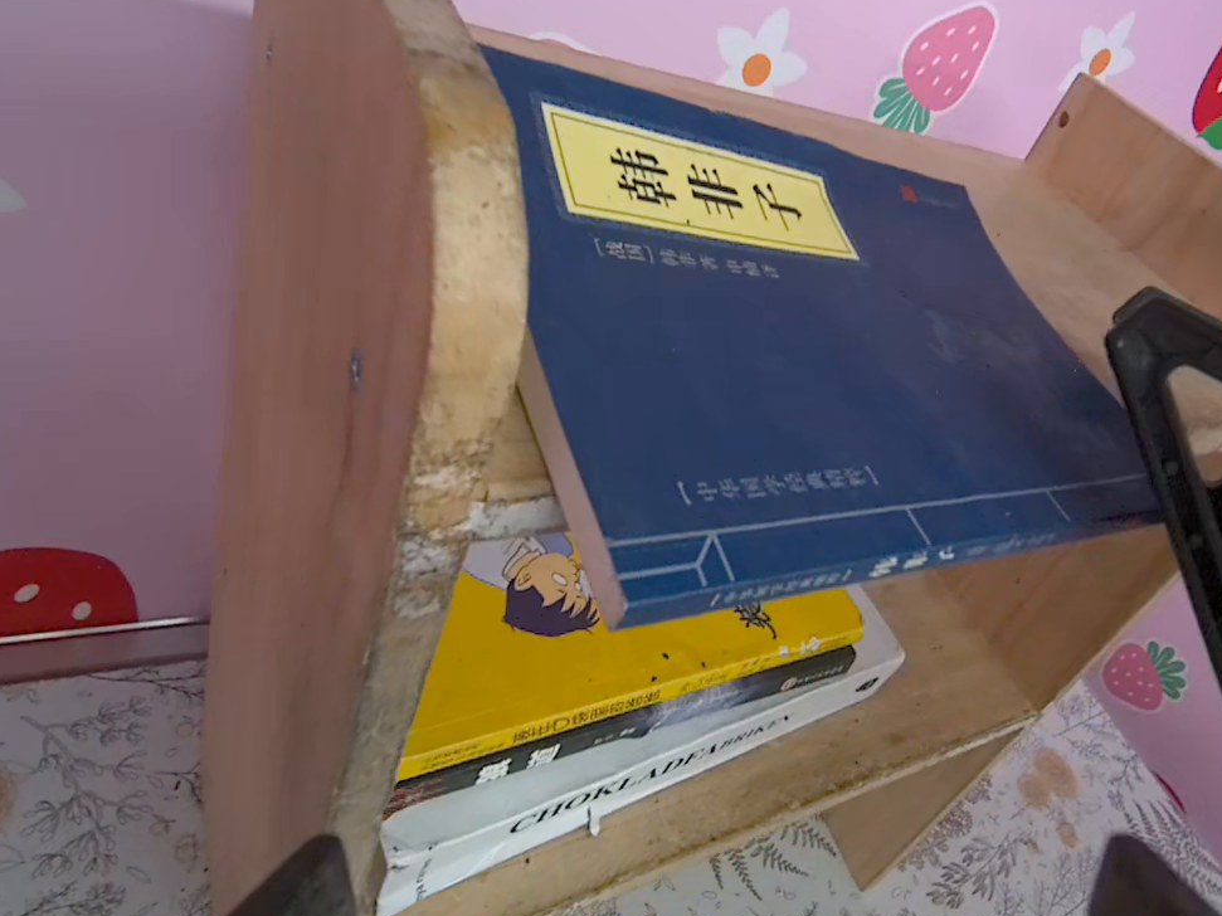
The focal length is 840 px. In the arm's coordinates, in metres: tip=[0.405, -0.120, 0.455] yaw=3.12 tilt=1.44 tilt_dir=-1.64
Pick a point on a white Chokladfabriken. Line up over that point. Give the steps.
White Chokladfabriken: at (639, 789)
Going straight down, the gripper lands: below the picture
Gap right in the picture ≈ 0.047 m
Gap up in the picture ≈ 0.153 m
Picture right, in the arm's axes = (cos(yaw), sin(yaw)) = (cos(3.12), sin(3.12)) = (-1.000, 0.022)
Picture up, in the arm's axes = (-sin(yaw), cos(yaw)) = (-0.022, -1.000)
Move = gap right × picture right + gap up × picture up = 0.047 × (-1.000, 0.022) + 0.153 × (-0.022, -1.000) = (-0.050, -0.152) m
Target = tip + move = (0.405, -0.120) + (-0.050, -0.152) = (0.355, -0.272) m
Length of the move = √((-0.050)² + (-0.152)²) = 0.160 m
Lined up before moving (within 0.02 m)? 0.160 ≥ 0.02, so no
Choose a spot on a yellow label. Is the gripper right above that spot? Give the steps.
Yellow label: at (702, 186)
Going straight down, the gripper lands: below the picture
Gap right in the picture ≈ -0.009 m
Gap up in the picture ≈ 0.158 m
Picture right, in the arm's axes = (cos(yaw), sin(yaw)) = (cos(3.12), sin(3.12)) = (-1.000, 0.022)
Picture up, in the arm's axes = (-sin(yaw), cos(yaw)) = (-0.022, -1.000)
Move = gap right × picture right + gap up × picture up = -0.009 × (-1.000, 0.022) + 0.158 × (-0.022, -1.000) = (0.006, -0.158) m
Target = tip + move = (0.405, -0.120) + (0.006, -0.158) = (0.411, -0.278) m
Length of the move = √(0.006² + (-0.158)²) = 0.158 m
Lined up (within 0.02 m)? 0.158 ≥ 0.02, so no
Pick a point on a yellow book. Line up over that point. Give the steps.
Yellow book: at (600, 677)
Going straight down, the gripper lands: below the picture
Gap right in the picture ≈ 0.014 m
Gap up in the picture ≈ 0.153 m
Picture right, in the arm's axes = (cos(yaw), sin(yaw)) = (cos(3.12), sin(3.12)) = (-1.000, 0.022)
Picture up, in the arm's axes = (-sin(yaw), cos(yaw)) = (-0.022, -1.000)
Move = gap right × picture right + gap up × picture up = 0.014 × (-1.000, 0.022) + 0.153 × (-0.022, -1.000) = (-0.017, -0.153) m
Target = tip + move = (0.405, -0.120) + (-0.017, -0.153) = (0.388, -0.273) m
Length of the move = √((-0.017)² + (-0.153)²) = 0.154 m
Lined up before moving (within 0.02 m)? 0.154 ≥ 0.02, so no
